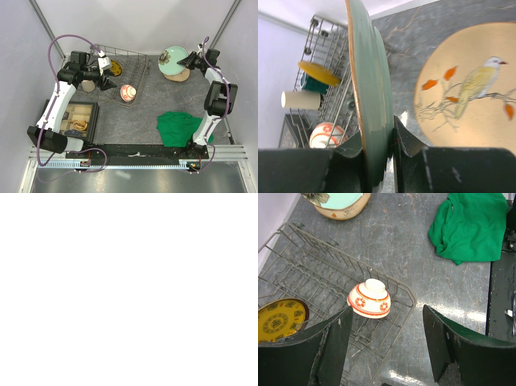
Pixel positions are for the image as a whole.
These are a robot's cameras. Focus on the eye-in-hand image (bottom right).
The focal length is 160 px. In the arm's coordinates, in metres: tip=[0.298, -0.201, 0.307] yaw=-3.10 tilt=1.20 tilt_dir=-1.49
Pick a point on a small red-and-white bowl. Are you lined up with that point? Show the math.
Small red-and-white bowl: at (369, 298)
Where the gripper would land if it went straight down: (399, 330)
Offset right in the picture ≈ -0.063 m
Offset up in the picture ≈ 0.064 m
Picture right, in the arm's axes = (cos(yaw), sin(yaw)) = (cos(-3.10), sin(-3.10)) = (-0.999, -0.042)
Picture up, in the arm's axes = (-sin(yaw), cos(yaw)) = (0.042, -0.999)
Move = offset right × picture right + offset up × picture up = -0.063 × (-0.999, -0.042) + 0.064 × (0.042, -0.999) = (0.066, -0.061) m
Goal = tip + move = (0.298, -0.201) + (0.066, -0.061) = (0.364, -0.262) m
Distance to move = √(0.066² + (-0.061)²) = 0.090 m
Lined up (within 0.02 m)? 0.090 ≥ 0.02, so no
